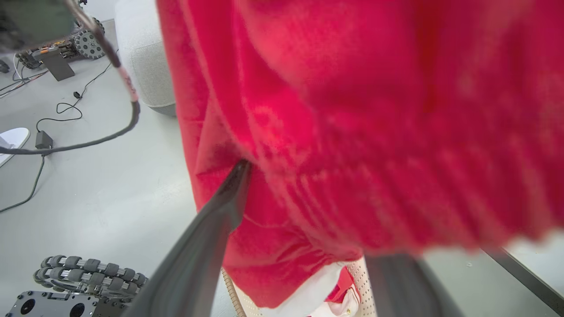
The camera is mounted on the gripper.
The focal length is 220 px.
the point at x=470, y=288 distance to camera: 0.45 m
